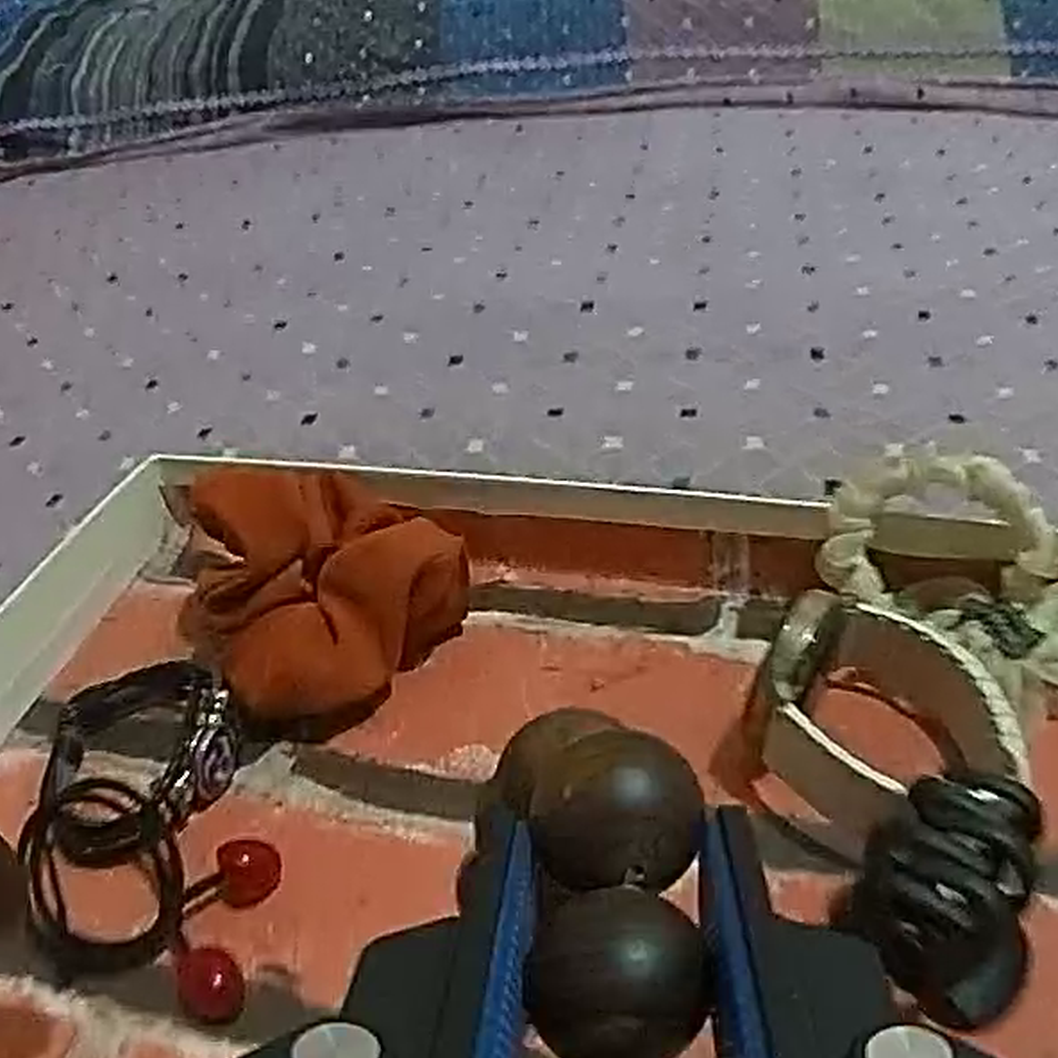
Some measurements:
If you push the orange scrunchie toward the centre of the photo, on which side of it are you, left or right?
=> left
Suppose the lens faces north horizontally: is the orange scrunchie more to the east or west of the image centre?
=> west
